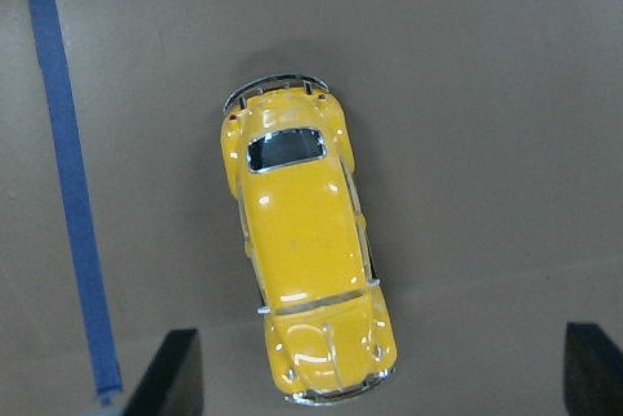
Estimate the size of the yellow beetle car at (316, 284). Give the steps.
True span ≈ 12.7 cm
Edges: (269, 78), (343, 398)
Apparent span = √((343 − 269)² + (398 − 78)²) = 328 px
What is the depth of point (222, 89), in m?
0.242
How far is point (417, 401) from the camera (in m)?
0.246
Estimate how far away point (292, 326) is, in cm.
21.0
